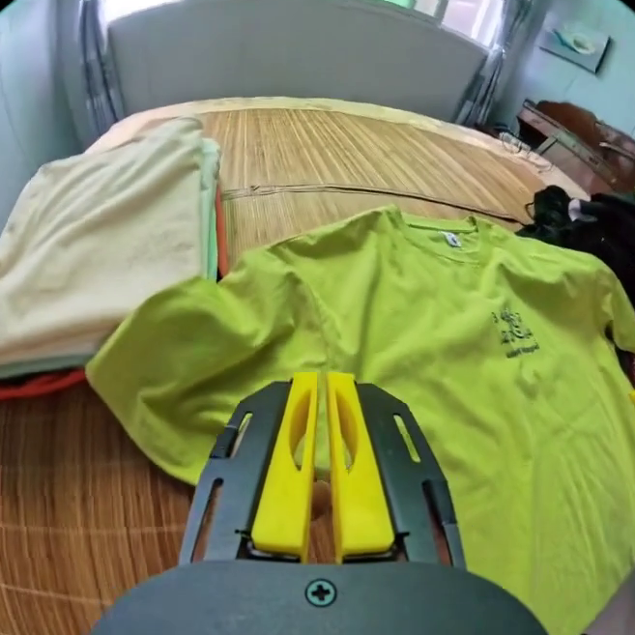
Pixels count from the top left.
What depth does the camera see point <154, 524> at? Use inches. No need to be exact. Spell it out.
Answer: Six inches.
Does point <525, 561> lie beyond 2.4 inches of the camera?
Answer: Yes.
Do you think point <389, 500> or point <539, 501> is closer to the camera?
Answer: Point <389, 500>.
